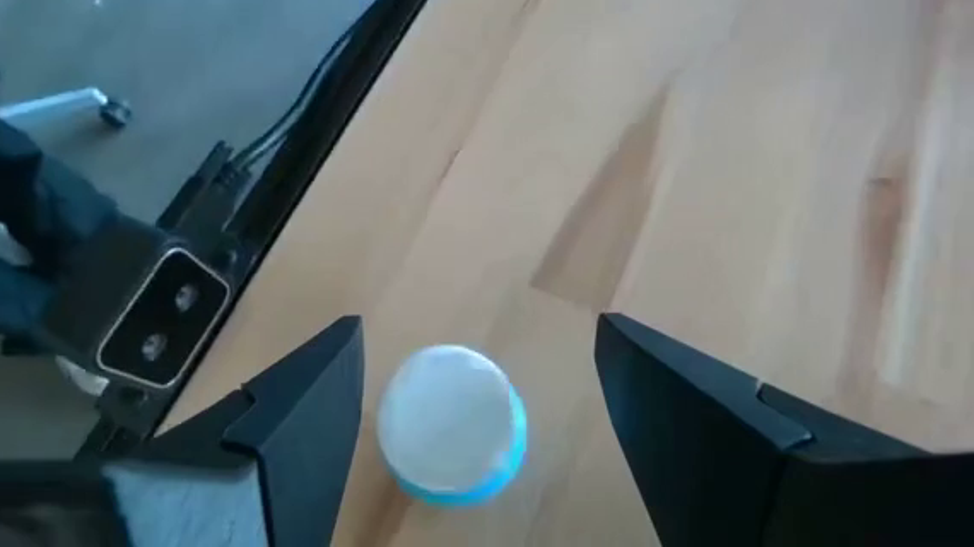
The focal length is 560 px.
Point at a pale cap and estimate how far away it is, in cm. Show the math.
Pixel: (453, 421)
Endpoints: (452, 344), (452, 505)
Span in the image = 505 − 344 = 161 px
Actual span ≈ 2.9 cm
Depth = focal length × actual span / span in the image = 560 × 2.9 / 161 = 10.1 cm
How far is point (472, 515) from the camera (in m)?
0.186
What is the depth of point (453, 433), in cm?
10.2
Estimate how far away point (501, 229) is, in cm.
22.6
